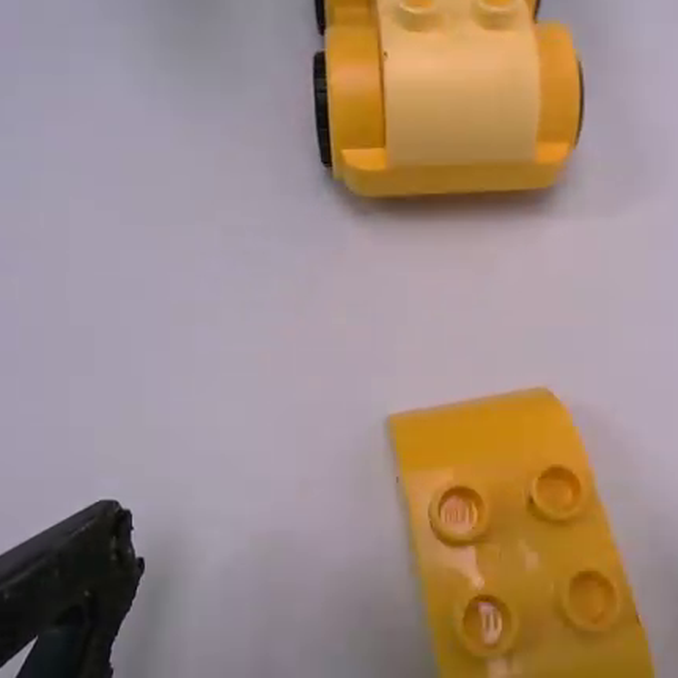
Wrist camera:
Input: For alignment with the paler yellow block seen at <524, 582>, would you move the gripper left or right?
Output: Right
